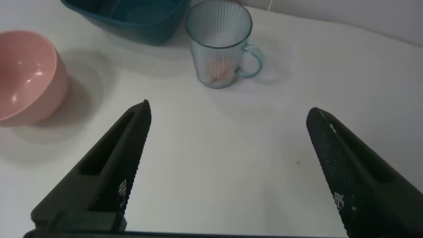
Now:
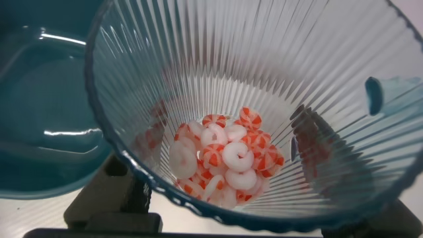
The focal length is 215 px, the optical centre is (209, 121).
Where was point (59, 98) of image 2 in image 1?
[142, 15]
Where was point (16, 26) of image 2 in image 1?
out of view
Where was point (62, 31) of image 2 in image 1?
out of view
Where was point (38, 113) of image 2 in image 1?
[131, 21]
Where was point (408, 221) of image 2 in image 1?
on the gripper
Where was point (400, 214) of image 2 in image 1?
on the gripper
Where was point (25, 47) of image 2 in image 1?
out of view
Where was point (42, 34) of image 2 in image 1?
out of view
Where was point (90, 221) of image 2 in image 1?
on the gripper
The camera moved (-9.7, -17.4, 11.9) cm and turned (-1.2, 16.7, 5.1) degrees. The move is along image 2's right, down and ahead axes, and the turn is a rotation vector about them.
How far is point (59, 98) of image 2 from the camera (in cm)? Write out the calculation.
In image 1: (142, 15)
Lens distortion: small
Without the rotation = (142, 15) rotated by (1.2, -16.7, -5.1) degrees = (51, 2)
Parallax in y = 2 - 98 = -96 px
Pixels from centre = 2 - 121 = -119 px
Depth = (focal length * move down - pixels from centre * move ahead) / parallax = (215 * (-17.4) - (-119) * 11.9) / (-96) = (-3741 - (-1416.1)) / (-96) = -2324.9 / (-96) = 24.2 cm
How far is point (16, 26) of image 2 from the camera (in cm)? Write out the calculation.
In image 1: out of view, so can't triangulate
Depth by eye ≈ 23.8 cm
